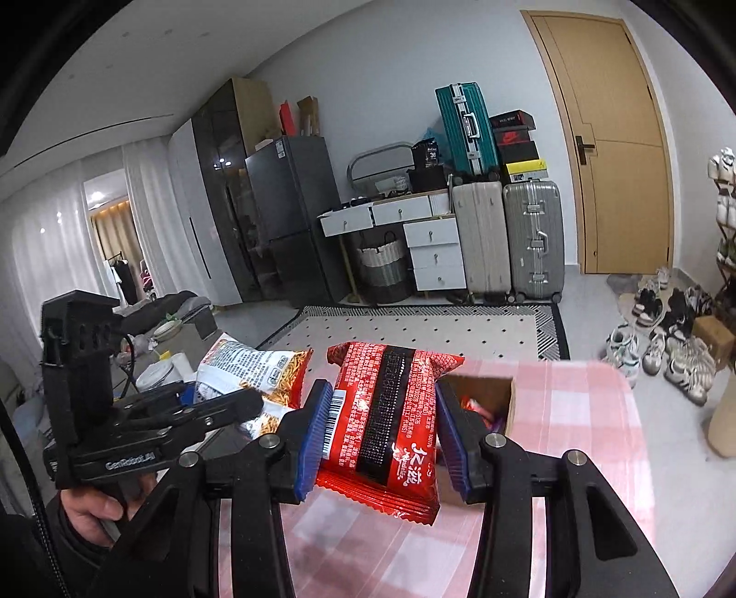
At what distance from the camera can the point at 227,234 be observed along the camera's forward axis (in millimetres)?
3049

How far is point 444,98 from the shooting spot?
1520 mm

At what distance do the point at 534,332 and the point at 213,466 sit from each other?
183.4 cm

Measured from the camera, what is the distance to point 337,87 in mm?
2103

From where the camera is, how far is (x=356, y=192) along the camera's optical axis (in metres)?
2.55

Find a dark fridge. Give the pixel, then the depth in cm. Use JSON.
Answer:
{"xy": [289, 221], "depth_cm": 241.5}

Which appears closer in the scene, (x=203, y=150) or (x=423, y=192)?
(x=423, y=192)

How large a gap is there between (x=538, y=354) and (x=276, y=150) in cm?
258.9

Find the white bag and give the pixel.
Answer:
[255,368]

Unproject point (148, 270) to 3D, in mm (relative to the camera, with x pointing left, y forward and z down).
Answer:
(3327, 2974, -669)

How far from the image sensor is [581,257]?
205.0cm

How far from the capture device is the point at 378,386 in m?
0.12

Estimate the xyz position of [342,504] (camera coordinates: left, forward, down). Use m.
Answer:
(0.062, 0.380, 0.300)

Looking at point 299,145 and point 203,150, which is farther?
point 203,150

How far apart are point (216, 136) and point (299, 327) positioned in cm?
255.8

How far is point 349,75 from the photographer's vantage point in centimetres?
199.7

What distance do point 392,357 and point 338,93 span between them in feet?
9.94

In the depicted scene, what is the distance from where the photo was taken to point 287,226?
2458 mm

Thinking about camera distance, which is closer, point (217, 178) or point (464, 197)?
point (464, 197)
